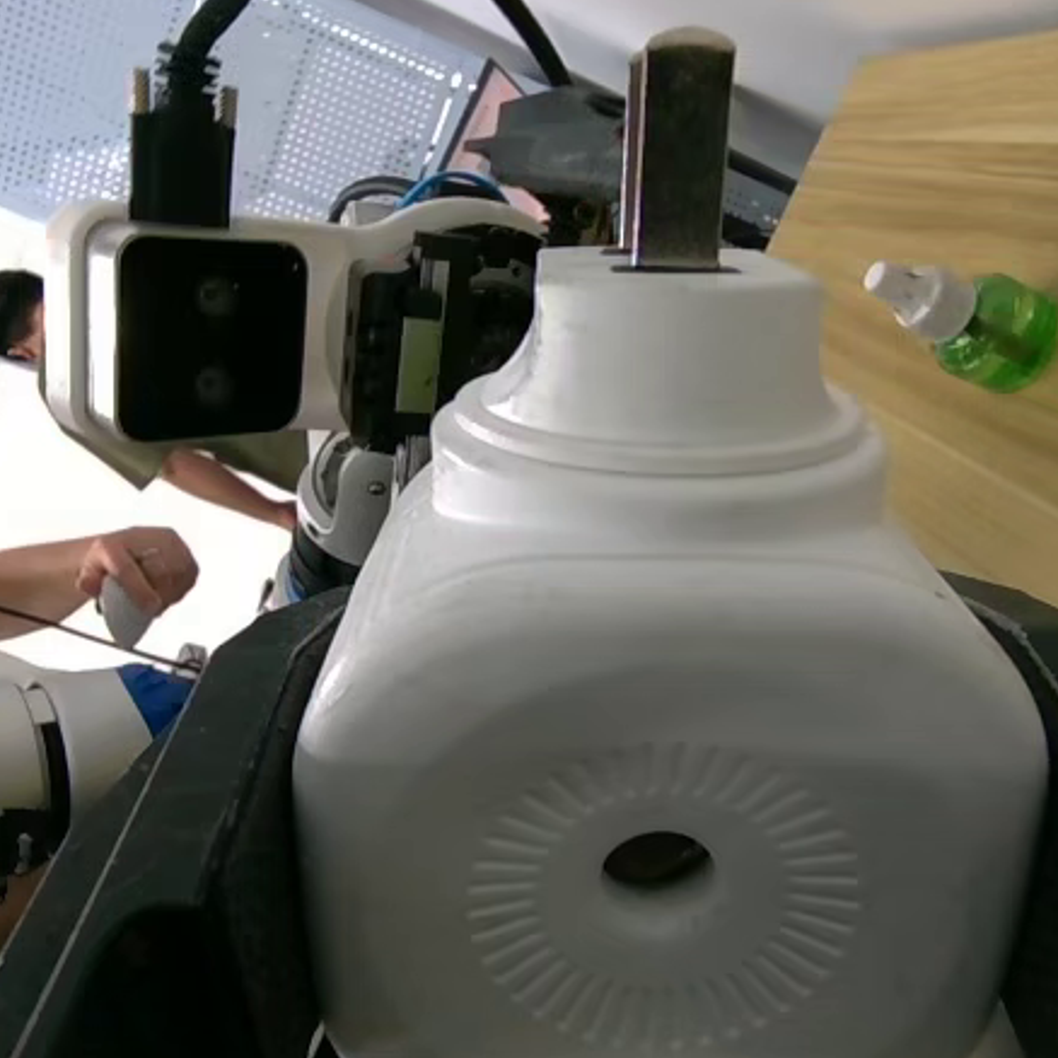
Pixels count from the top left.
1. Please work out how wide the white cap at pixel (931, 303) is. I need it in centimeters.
Just about 2.4 centimeters.
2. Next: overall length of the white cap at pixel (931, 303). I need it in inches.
Estimated 1.7 inches.
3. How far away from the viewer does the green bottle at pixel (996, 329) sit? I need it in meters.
It's roughly 0.375 meters from the lens.
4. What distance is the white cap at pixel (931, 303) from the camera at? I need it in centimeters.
About 36.2 centimeters from the camera.
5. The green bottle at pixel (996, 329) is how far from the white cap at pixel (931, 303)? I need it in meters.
Roughly 0.035 meters.
